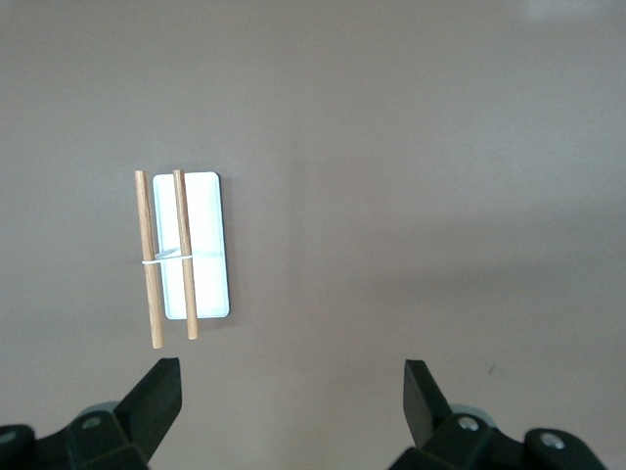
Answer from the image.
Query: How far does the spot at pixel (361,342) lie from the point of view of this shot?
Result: 0.652 metres
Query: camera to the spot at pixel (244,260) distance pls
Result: 0.635 metres
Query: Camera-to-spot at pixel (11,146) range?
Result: 0.611 metres
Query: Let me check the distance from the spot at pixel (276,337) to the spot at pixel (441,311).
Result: 0.287 metres
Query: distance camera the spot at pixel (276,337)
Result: 0.649 metres
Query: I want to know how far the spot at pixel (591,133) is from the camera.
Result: 0.621 metres
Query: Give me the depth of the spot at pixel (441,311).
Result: 0.649 metres
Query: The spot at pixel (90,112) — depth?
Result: 0.607 metres
